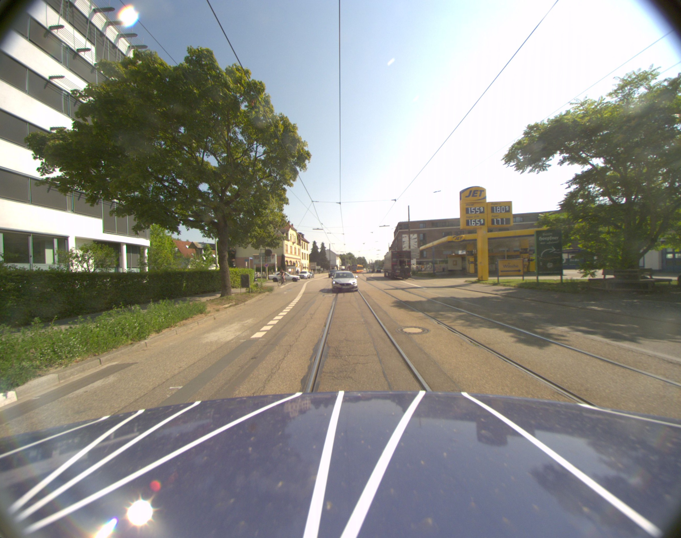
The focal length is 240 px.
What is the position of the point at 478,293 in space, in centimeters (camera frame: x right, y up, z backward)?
(811, -127, -1422)

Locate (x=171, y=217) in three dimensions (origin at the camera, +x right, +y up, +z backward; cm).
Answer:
(-755, 237, -1058)

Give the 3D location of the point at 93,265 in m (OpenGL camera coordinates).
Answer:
(-18.00, 0.43, -17.37)

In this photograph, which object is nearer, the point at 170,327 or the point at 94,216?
the point at 170,327

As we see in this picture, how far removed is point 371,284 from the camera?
78.0 ft

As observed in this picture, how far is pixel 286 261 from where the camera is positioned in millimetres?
59643

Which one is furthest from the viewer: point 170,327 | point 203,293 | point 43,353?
point 203,293

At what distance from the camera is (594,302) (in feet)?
30.7

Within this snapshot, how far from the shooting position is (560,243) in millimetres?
13397

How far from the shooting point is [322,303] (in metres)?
11.7

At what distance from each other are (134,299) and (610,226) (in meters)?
23.0

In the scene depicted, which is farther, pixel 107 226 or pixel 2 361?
pixel 107 226

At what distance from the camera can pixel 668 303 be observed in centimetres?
843

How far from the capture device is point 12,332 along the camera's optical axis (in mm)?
6917

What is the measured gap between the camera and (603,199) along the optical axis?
13618mm

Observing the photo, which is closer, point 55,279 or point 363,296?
point 55,279

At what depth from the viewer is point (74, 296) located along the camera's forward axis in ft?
27.7

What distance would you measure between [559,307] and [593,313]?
115 centimetres

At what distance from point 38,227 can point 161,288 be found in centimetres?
871

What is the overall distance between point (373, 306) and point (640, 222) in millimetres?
12817

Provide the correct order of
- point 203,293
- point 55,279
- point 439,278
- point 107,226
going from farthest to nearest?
point 439,278, point 107,226, point 203,293, point 55,279

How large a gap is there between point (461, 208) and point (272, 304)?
1731cm

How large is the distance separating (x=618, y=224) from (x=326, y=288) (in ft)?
57.5
